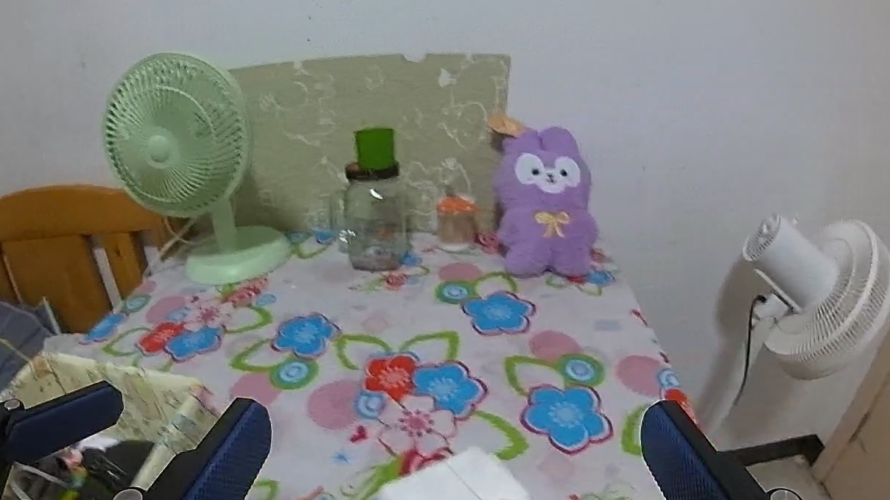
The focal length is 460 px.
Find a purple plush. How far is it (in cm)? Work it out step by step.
Location: (547, 205)
Edge pixels: (499, 207), (589, 201)
Span in pixels = √((589 - 499)² + (207 - 201)²) = 90 px
Real span ≈ 12.4 cm
Depth = focal length · real span / span in pixels = 460 · 12.4 / 90 = 63.4 cm
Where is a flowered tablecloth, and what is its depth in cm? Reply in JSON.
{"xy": [340, 403], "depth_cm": 38.7}
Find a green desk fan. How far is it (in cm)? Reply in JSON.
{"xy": [178, 154], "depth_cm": 44.6}
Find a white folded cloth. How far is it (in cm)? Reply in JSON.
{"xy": [454, 498], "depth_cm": 27.4}
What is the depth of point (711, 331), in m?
0.816
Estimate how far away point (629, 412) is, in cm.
37.3
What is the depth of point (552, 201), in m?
0.580
